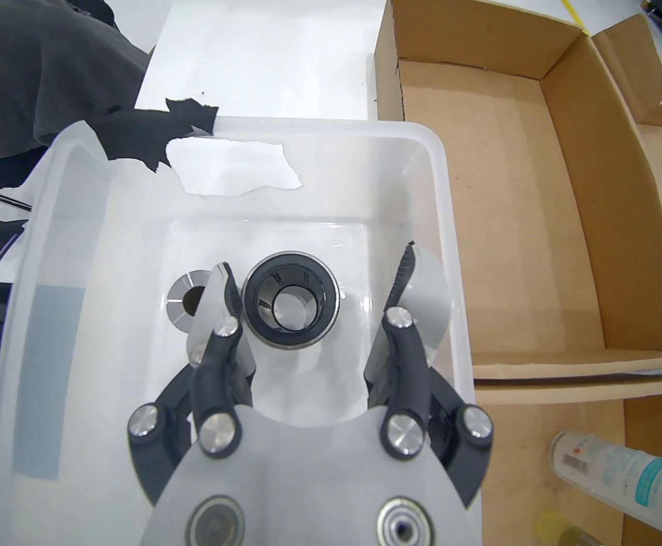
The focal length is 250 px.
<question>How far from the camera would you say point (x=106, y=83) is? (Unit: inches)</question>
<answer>12.1</answer>
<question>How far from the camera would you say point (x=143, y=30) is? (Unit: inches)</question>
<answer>41.9</answer>
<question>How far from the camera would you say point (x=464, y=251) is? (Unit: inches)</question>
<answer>8.3</answer>
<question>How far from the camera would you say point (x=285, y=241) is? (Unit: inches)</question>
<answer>8.2</answer>
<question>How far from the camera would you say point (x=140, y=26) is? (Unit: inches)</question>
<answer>42.2</answer>
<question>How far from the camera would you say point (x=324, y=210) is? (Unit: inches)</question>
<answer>7.9</answer>
